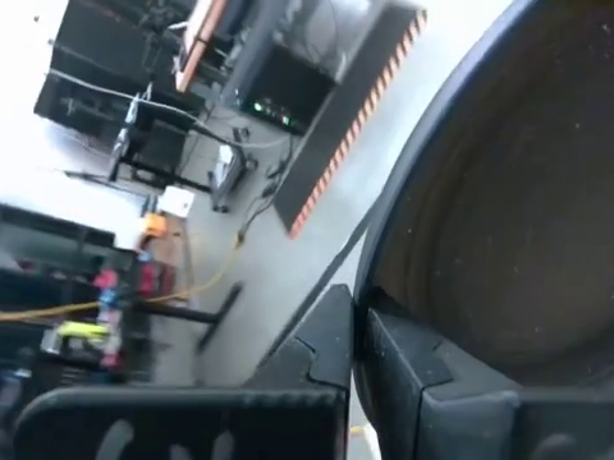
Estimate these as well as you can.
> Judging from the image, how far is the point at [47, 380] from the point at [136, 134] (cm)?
About 192cm.
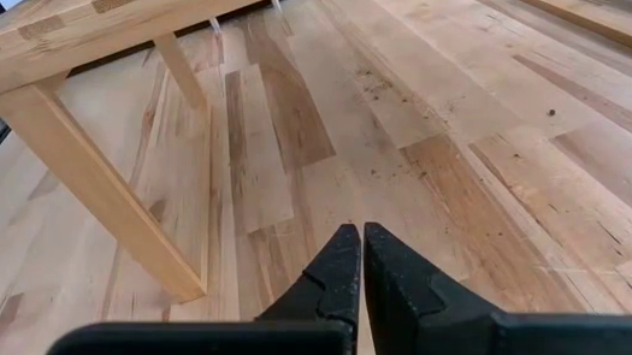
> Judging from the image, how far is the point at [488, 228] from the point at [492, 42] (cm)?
About 23cm.
